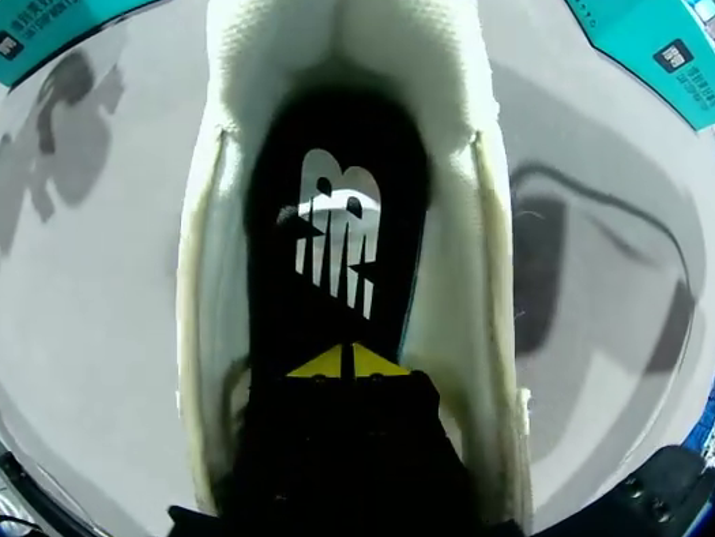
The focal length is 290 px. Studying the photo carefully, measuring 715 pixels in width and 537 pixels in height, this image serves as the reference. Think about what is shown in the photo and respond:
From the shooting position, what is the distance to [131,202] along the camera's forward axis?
13.1 cm

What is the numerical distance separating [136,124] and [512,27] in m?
0.291

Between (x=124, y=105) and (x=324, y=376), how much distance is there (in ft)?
0.706

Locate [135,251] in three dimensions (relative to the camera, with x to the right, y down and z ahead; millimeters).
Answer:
(-129, -7, 132)

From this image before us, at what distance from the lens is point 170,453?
0.134m

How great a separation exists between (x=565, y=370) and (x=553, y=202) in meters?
0.112

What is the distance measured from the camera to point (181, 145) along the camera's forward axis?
0.437ft

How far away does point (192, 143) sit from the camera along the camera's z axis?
134mm

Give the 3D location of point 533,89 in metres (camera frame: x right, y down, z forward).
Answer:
(0.126, -0.122, 0.147)

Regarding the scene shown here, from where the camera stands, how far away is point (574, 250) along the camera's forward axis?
149 millimetres

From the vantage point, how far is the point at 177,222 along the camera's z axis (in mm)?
134

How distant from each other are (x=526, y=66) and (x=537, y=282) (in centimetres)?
15.6

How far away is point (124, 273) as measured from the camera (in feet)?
0.433

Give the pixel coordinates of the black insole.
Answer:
(338, 235)

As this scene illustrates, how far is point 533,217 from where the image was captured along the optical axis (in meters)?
0.147
